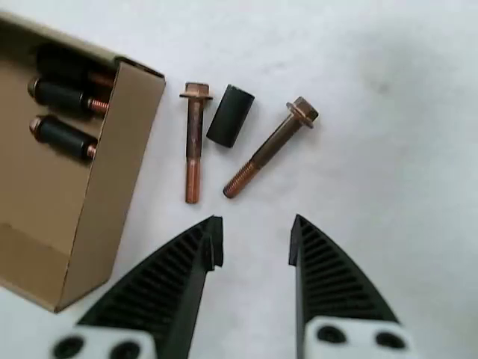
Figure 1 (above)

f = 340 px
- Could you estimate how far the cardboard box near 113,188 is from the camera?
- 0.218m
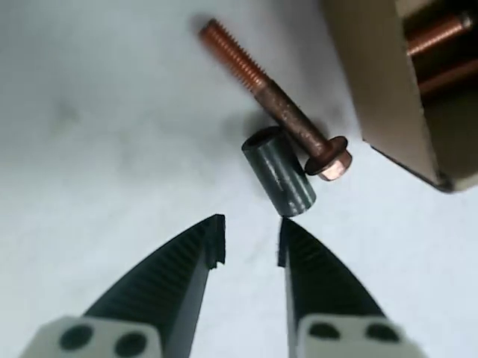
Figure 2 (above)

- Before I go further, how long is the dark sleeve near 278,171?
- 0.038m
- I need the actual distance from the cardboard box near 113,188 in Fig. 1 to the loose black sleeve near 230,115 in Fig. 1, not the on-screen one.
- 0.089m
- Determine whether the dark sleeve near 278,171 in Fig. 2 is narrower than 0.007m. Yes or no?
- No
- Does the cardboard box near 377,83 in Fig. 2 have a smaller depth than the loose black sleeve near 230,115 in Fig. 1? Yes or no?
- Yes
